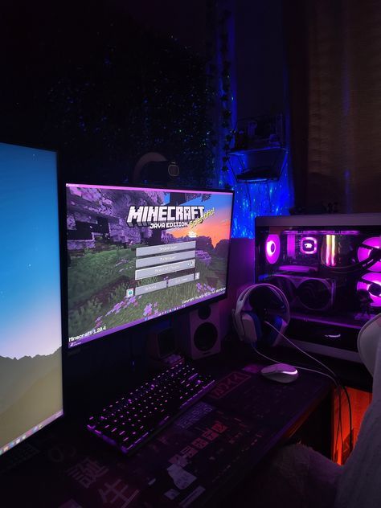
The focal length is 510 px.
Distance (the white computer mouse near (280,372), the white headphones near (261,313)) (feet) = 0.9
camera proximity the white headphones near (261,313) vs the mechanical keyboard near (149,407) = mechanical keyboard
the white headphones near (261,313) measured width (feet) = 0.6
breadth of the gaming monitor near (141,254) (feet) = 1.5
